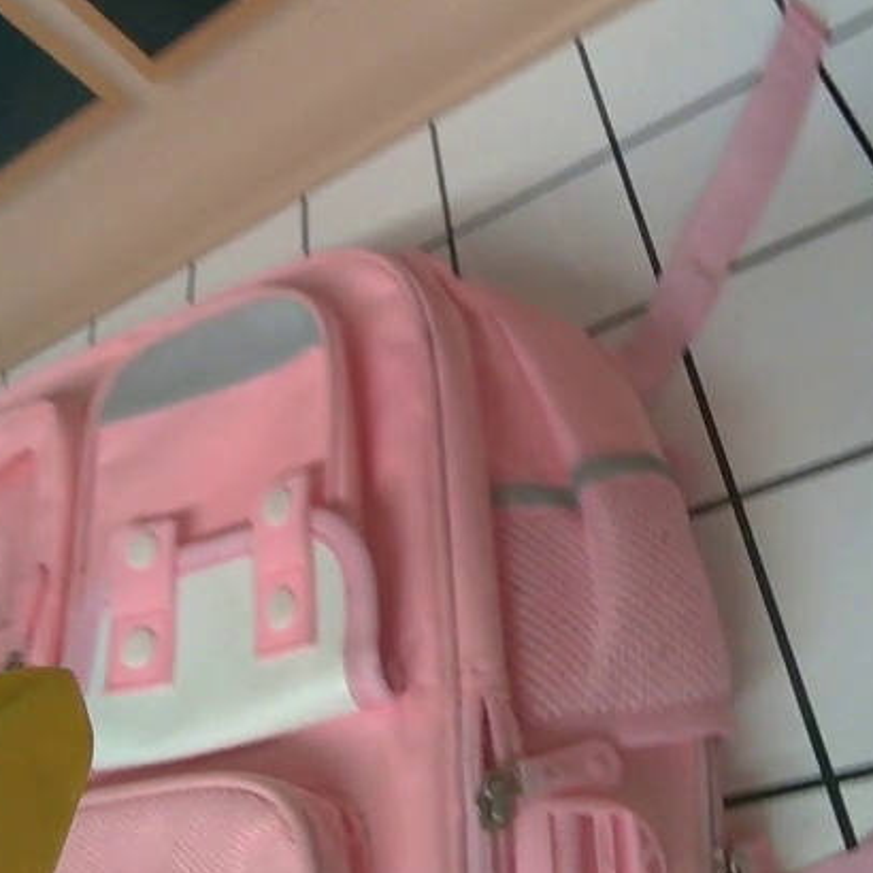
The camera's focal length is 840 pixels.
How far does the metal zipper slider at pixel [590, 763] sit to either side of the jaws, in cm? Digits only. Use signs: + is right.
2.8
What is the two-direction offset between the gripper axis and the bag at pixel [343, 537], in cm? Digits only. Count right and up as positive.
[-4.4, -8.0]
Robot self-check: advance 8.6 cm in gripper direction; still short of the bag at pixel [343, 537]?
yes
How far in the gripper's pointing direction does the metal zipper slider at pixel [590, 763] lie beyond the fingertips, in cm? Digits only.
9.3
